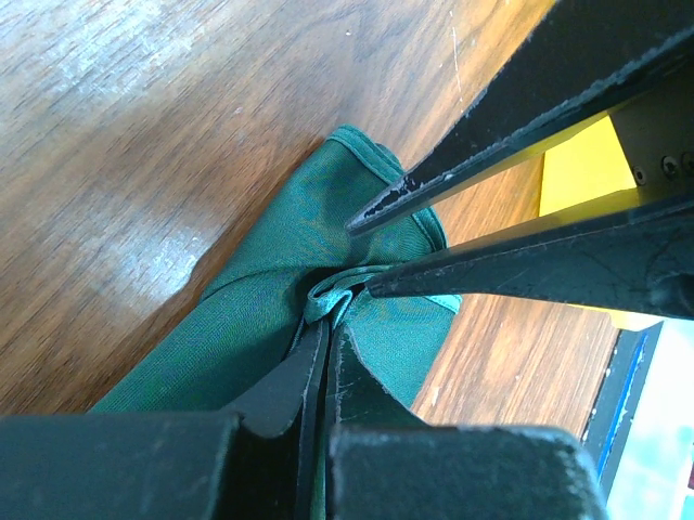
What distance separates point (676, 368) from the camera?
60.0 cm

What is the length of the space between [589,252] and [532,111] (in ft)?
0.087

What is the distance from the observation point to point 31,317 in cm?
9.9

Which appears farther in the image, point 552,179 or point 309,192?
point 552,179

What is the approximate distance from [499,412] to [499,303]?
0.234 feet

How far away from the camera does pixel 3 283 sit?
0.313 ft

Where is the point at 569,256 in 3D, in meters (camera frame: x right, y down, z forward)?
(0.039, -0.001, 0.076)

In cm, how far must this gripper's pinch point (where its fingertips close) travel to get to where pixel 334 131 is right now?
7.2

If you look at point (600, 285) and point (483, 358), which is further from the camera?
point (483, 358)

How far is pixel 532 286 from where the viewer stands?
8.4cm

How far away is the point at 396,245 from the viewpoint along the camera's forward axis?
0.155 m

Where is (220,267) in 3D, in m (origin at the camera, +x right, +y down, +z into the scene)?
(-0.041, 0.001, 0.130)

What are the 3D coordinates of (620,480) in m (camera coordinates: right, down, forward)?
(0.291, 0.237, 0.456)

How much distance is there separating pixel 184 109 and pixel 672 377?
713 mm

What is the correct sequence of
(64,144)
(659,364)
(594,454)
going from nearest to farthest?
(64,144) < (594,454) < (659,364)

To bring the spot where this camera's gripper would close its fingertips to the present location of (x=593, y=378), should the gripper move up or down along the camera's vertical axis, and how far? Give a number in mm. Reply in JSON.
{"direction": "down", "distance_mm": 80}

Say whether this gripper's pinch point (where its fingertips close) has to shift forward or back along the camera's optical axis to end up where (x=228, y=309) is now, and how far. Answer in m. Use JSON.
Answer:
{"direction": "back", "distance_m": 0.022}

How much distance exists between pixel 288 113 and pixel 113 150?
0.184 feet

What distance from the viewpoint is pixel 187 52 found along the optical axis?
0.116m

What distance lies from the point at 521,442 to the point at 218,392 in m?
0.113

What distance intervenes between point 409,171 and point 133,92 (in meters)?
0.075

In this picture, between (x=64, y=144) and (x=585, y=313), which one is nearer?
(x=64, y=144)

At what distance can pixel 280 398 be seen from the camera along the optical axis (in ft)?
0.272

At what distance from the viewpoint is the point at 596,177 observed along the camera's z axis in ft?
0.786

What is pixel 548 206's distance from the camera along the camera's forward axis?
10.49 inches

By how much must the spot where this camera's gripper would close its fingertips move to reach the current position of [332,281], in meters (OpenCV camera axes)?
(0.001, -0.019, -0.009)

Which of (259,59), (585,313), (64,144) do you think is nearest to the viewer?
(64,144)
